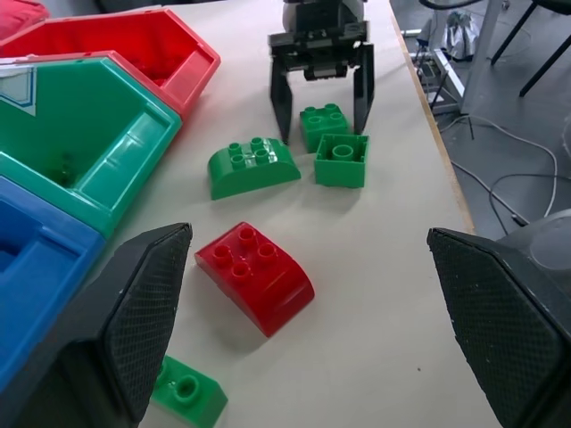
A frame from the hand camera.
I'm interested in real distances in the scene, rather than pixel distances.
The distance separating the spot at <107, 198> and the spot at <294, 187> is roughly 11.6 cm.
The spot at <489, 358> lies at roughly 7.3 cm from the camera.
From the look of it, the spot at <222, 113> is 32.5 cm from the camera.
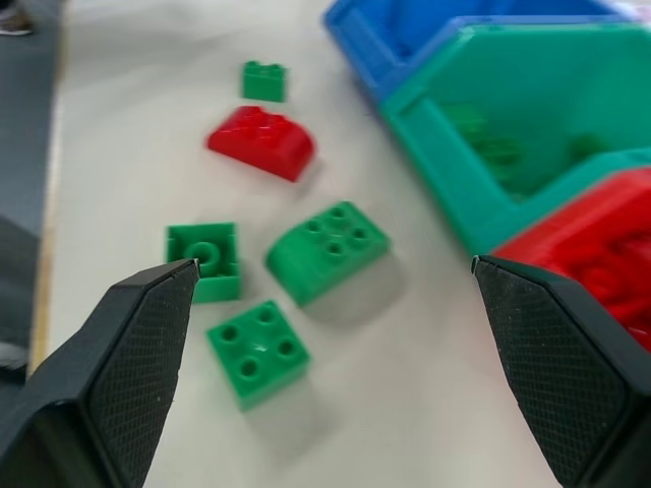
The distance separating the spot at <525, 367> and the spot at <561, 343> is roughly 1.4 cm.
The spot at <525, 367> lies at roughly 8.0 cm from the camera.
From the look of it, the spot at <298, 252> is 19.1 cm from the camera.
